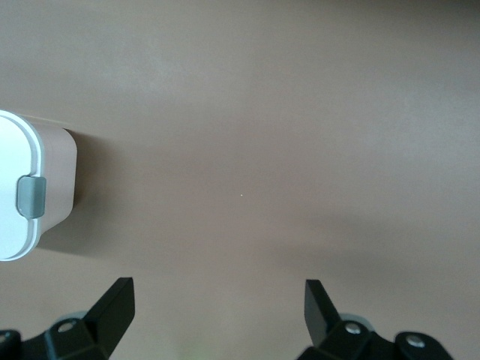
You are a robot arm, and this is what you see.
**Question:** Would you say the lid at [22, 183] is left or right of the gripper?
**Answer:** Left.

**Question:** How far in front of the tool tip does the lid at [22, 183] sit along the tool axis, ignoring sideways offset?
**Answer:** Around 10.8 in.

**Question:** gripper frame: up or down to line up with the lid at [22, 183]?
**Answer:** Up.

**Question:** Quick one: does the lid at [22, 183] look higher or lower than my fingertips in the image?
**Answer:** Higher.

